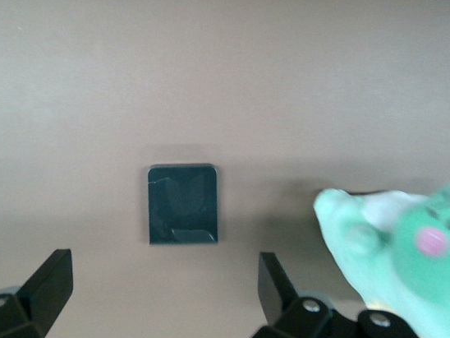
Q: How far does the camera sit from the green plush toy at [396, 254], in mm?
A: 226 mm
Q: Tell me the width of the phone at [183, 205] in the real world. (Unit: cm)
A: 7.5 cm
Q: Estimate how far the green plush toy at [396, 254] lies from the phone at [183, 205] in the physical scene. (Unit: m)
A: 0.194 m
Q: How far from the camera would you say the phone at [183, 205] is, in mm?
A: 341 mm
